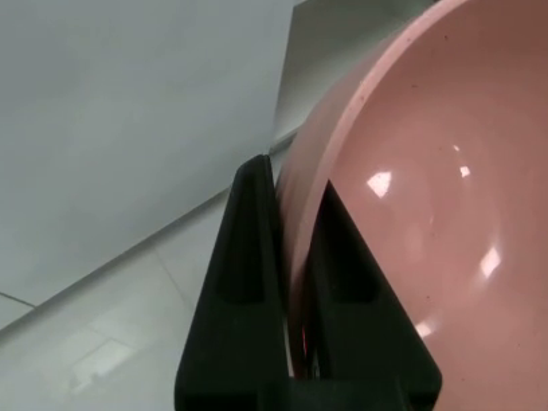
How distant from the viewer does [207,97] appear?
0.396 m

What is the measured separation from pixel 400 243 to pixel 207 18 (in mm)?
231

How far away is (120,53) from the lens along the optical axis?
287mm

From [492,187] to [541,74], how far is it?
0.043 m

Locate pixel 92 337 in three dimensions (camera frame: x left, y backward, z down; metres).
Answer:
(0.274, -0.653, 0.200)

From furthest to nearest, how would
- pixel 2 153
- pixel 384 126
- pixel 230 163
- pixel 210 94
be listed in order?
1. pixel 230 163
2. pixel 210 94
3. pixel 2 153
4. pixel 384 126

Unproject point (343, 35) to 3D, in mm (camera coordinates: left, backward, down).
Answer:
(-116, -749, -287)

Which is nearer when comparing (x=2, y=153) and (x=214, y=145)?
(x=2, y=153)

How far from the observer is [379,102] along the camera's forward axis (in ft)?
0.459

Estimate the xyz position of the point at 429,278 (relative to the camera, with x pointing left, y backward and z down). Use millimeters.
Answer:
(-58, -170, 28)

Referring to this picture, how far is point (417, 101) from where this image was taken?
0.148 meters

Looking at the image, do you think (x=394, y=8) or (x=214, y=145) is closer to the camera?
(x=214, y=145)

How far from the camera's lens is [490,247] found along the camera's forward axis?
17.4cm

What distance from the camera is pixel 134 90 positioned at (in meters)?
0.325

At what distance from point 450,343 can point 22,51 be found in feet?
0.851

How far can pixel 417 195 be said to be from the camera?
0.164 meters

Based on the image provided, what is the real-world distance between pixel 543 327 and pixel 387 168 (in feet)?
0.268

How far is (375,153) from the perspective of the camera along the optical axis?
153 millimetres

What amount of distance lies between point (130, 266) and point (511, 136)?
24.82 inches

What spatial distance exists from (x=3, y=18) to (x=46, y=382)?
0.572 meters

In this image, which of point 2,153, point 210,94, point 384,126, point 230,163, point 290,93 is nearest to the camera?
point 384,126

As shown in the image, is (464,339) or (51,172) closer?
(464,339)

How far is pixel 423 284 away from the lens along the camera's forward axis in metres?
0.169
